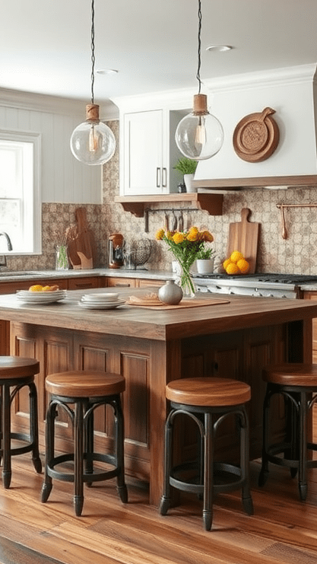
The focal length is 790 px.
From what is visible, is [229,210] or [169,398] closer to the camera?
[169,398]

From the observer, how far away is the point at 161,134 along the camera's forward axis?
7.27 metres

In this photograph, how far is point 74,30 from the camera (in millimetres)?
5031

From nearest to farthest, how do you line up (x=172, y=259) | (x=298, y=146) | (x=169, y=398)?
(x=169, y=398), (x=298, y=146), (x=172, y=259)

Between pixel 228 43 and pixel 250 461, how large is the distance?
9.25 feet

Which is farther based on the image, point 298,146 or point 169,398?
point 298,146

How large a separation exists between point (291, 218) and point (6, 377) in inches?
141

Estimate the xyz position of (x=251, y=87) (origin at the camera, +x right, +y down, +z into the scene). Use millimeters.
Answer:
(756, -1582, 6443)

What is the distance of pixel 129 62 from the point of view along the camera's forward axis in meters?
5.98

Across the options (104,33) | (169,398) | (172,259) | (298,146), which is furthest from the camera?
(172,259)

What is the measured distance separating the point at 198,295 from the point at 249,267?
2.31m

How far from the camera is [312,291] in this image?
5.85 metres

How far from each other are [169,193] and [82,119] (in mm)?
1442

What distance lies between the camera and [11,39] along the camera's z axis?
5293 millimetres

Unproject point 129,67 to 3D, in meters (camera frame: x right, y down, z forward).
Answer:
(-0.23, -1.68, 6.17)

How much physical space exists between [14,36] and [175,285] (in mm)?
2202

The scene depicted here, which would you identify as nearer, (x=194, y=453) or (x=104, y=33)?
(x=194, y=453)

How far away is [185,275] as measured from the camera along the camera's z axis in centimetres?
446

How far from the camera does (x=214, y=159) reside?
21.9 feet

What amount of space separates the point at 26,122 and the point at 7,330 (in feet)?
7.21

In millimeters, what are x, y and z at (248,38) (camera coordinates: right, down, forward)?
(600, -1615, 5245)

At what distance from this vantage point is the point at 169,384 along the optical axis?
3.43 metres

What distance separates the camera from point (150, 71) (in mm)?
6321
